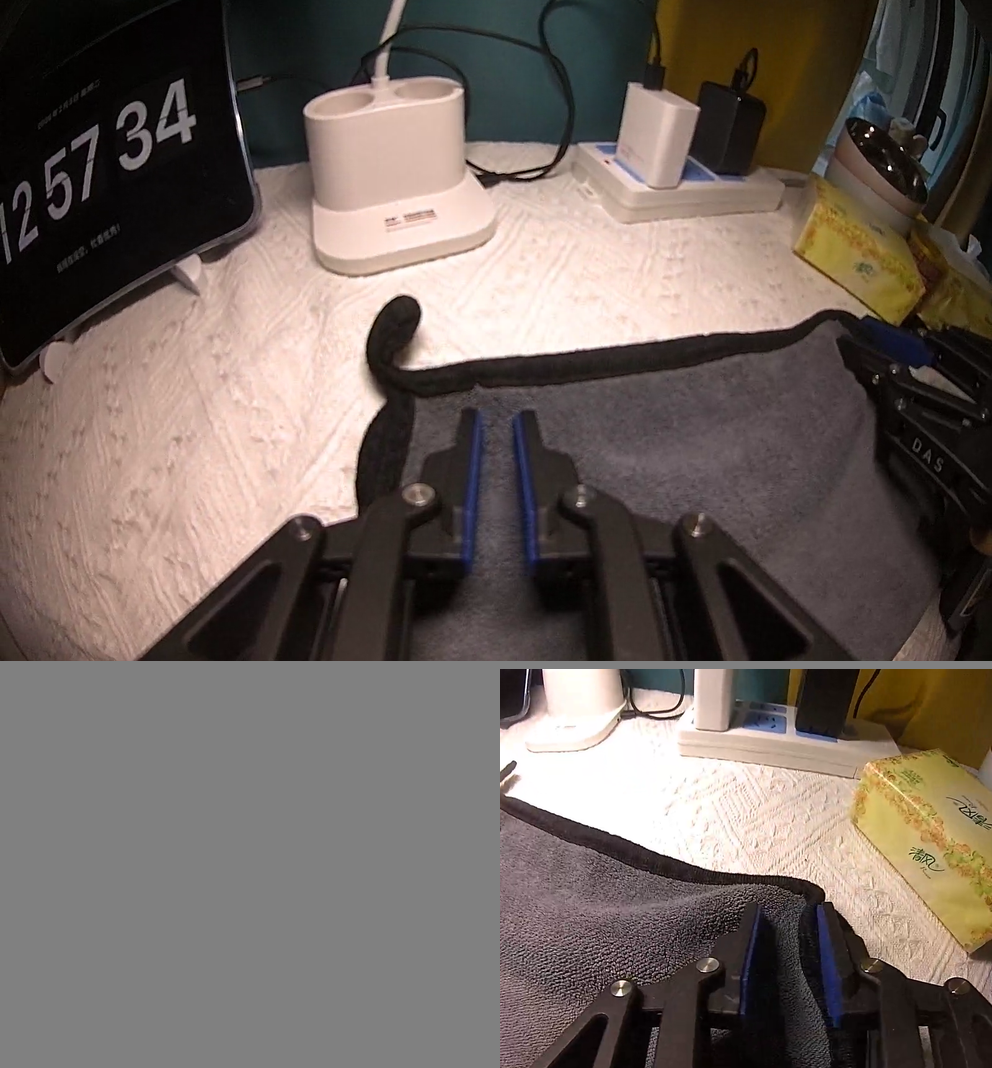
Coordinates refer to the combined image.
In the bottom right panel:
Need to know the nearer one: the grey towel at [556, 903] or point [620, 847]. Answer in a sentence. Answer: Comparing the grey towel at [556, 903] with point [620, 847], the nearer to the camera is the grey towel at [556, 903].
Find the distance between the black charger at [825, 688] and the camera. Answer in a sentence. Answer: Looking through the camera, the black charger at [825, 688] is about 17.3 cm away.
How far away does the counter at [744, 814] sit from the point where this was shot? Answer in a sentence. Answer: The range from the camera to the counter at [744, 814] is 18.0 cm.
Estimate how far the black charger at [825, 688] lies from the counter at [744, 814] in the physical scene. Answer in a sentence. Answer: The distance separating the counter at [744, 814] and the black charger at [825, 688] is roughly 11.0 cm.
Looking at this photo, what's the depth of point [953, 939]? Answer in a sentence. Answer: The range from the camera to point [953, 939] is 13.2 cm.
